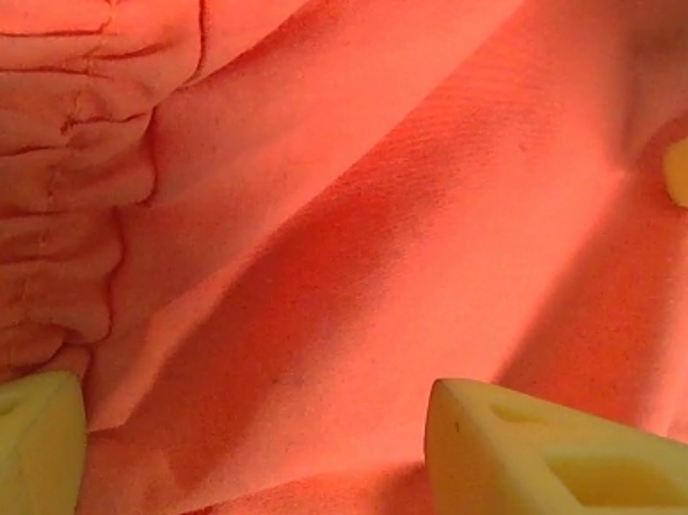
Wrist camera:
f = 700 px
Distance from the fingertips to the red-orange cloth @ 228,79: 5 cm.
